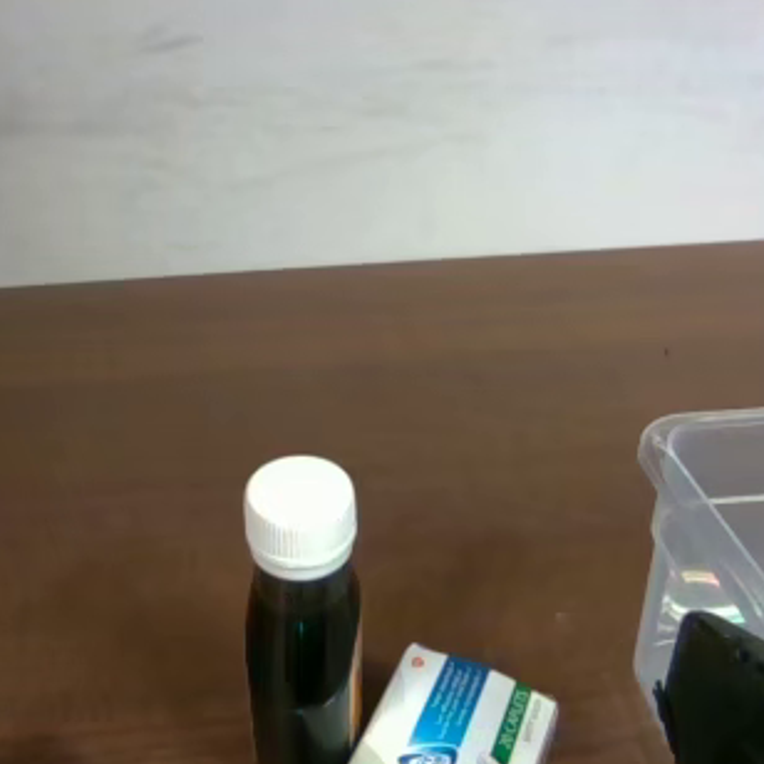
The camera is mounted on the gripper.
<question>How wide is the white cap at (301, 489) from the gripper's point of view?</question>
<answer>Somewhere near 2.8 centimeters.</answer>
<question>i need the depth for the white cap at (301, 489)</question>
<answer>21.5 centimeters.</answer>
